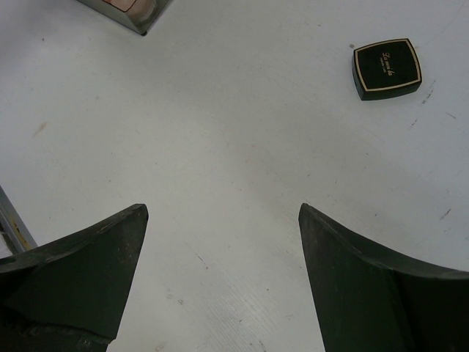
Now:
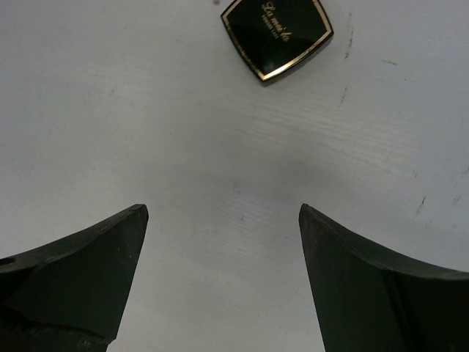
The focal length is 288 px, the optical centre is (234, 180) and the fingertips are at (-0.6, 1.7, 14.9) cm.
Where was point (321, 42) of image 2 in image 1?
[411, 84]
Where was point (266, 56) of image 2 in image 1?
[373, 79]
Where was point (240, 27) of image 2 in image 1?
[363, 59]
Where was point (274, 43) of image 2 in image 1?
[382, 74]
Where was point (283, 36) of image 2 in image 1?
[389, 72]
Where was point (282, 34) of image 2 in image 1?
[388, 71]
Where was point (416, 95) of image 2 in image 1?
[463, 141]
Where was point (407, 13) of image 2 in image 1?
out of view
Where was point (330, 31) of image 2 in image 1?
[419, 80]
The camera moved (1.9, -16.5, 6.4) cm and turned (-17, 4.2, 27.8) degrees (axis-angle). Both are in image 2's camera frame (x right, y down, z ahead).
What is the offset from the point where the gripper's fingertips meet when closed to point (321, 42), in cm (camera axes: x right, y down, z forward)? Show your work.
Same point in image 1: (411, 84)
Lens distortion: small
Corrected for the turn = (411, 84) rotated by (17, -4.2, -27.8) degrees = (319, -101)
Parallax in y = -101 - 42 = -143 px
Pixels from centre = -101 - 180 = -281 px
Depth = (focal length · move down - pixels from centre · move ahead) / parallax = (288 · (-16.5) - (-281) · 6.4) / (-143) = (-4752 - (-1798.4)) / (-143) = -2953.6 / (-143) = 20.7 cm
Right of the camera = (x - centre x) · depth / focal length = (321 - 234) · 20.7 / 288 = 6.3 cm
Down from the camera = (y - centre y) · depth / focal length = (42 - 180) · 20.7 / 288 = -9.9 cm
From the fingertips = (right, down, depth) - fingertips = (6.3, -9.9, 20.7) - (-0.6, 1.7, 14.9) = (6.9, -11.6, 5.8) cm
Is that point where the fingertips would close? no
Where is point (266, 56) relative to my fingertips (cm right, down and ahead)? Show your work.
Same point in image 1: (373, 79)
Lens distortion: small
Corrected for the turn = (373, 79) rotated by (17, -4.2, -27.8) degrees = (278, -86)
Parallax in y = -86 - 56 = -142 px
Pixels from centre = -86 - 180 = -266 px
Depth = (focal length · move down - pixels from centre · move ahead) / parallax = (288 · (-16.5) - (-266) · 6.4) / (-142) = (-4752 - (-1702.4)) / (-142) = -3049.6 / (-142) = 21.5 cm
Right of the camera = (x - centre x) · depth / focal length = (266 - 234) · 21.5 / 288 = 2.4 cm
Down from the camera = (y - centre y) · depth / focal length = (56 - 180) · 21.5 / 288 = -9.3 cm
From the fingertips = (right, down, depth) - fingertips = (2.4, -9.3, 21.5) - (-0.6, 1.7, 14.9) = (3.0, -11.0, 6.6) cm
Is that point where the fingertips would close? no
